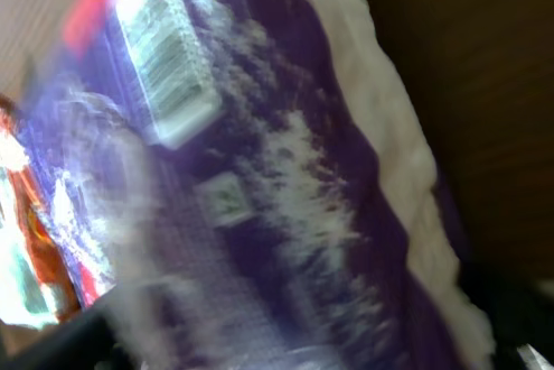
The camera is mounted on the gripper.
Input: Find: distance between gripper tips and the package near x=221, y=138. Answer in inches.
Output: 2.0 inches
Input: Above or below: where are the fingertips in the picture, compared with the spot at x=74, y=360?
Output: above
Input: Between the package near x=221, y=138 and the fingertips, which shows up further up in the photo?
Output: the package near x=221, y=138
